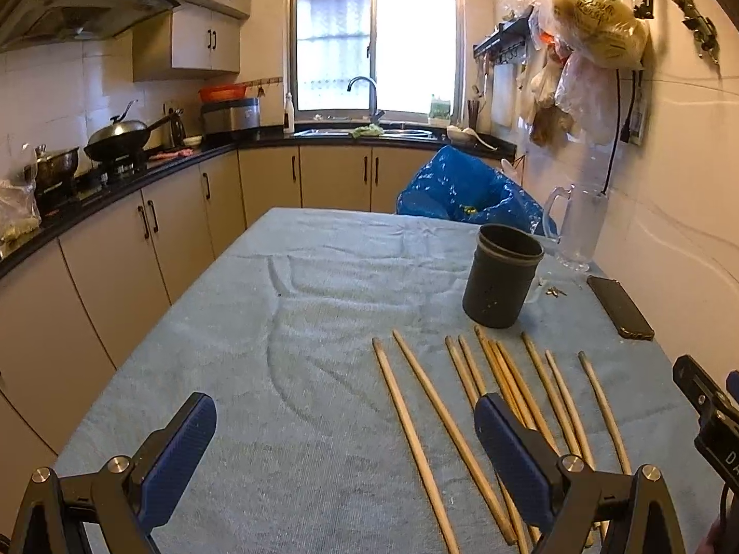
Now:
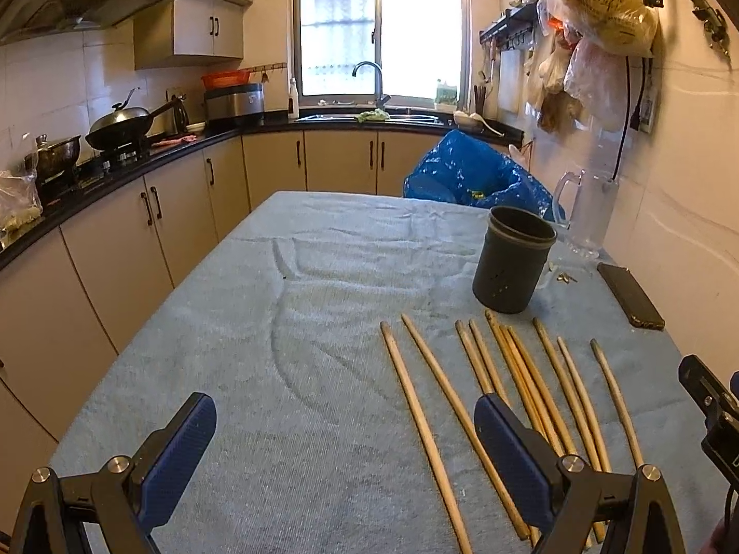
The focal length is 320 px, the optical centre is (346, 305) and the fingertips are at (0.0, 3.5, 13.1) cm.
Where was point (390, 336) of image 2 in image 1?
[382, 352]
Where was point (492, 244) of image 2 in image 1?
[481, 262]
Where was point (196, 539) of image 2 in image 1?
[196, 544]
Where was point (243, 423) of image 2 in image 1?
[240, 434]
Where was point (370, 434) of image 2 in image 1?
[362, 446]
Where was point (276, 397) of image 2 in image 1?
[272, 410]
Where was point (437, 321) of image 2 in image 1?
[428, 337]
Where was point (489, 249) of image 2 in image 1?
[478, 267]
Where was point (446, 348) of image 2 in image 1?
[435, 363]
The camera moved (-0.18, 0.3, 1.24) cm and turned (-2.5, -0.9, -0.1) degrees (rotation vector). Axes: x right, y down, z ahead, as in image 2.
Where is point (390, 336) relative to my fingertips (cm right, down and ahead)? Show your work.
Match in image 1: (382, 352)
Lens distortion: small
With the camera's turn undone = (382, 352) rotated by (2.5, 0.9, 0.1) degrees = (387, 338)
Disparity in x = 387 - 390 = -3 px, too small to triangulate
Depth ≈ 30.0 cm
Right of the camera ≈ 4.3 cm
Down from the camera ≈ 3.0 cm
From the fingertips = (right, down, depth) - fingertips = (4.3, 3.0, 30.0) - (0.0, 3.5, 13.1) = (4.3, -0.5, 16.9) cm
Between the fingers? no
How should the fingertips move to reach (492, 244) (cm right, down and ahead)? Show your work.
Match in image 1: (481, 262)
Lens distortion: small
With the camera's turn undone = (481, 262) rotated by (2.5, 0.9, 0.1) degrees = (488, 248)
Disparity in x = 488 - 492 = -4 px, too small to triangulate
Depth ≈ 31.0 cm
Right of the camera ≈ 15.5 cm
Down from the camera ≈ -6.4 cm
From the fingertips = (right, down, depth) - fingertips = (15.5, -6.4, 31.0) - (0.0, 3.5, 13.1) = (15.5, -9.9, 17.9) cm
Between the fingers? no
